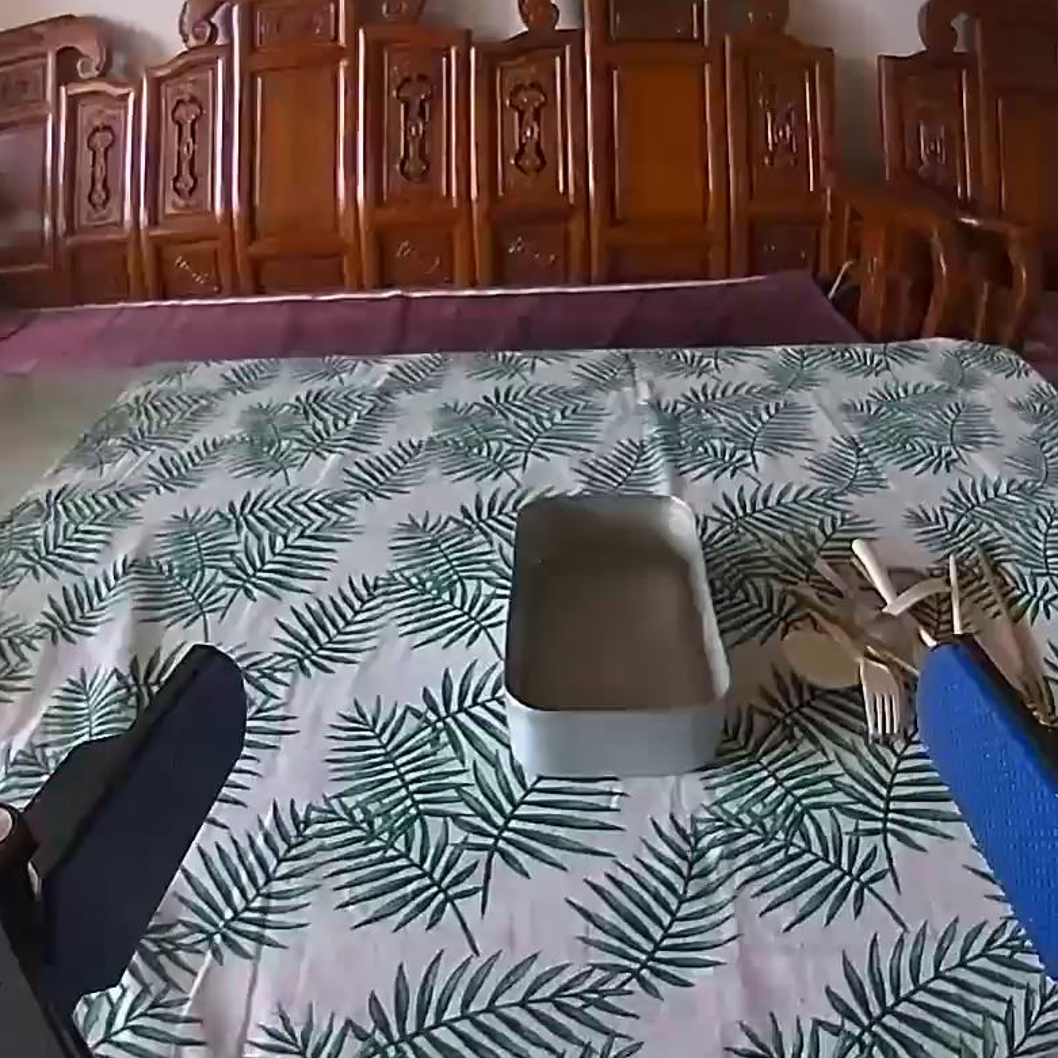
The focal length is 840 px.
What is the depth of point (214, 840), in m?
0.37
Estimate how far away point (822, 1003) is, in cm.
29.3
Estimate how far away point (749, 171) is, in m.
1.52
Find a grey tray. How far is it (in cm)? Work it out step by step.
Pixel: (617, 656)
Edge pixels: (507, 636), (718, 636)
Span in pixels = 718 - 507 = 211 px
Actual span ≈ 13.6 cm
Distance = focal length × actual span / span in pixels = 840 × 13.6 / 211 = 54.1 cm
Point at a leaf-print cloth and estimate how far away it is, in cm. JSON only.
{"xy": [397, 938], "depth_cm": 32.9}
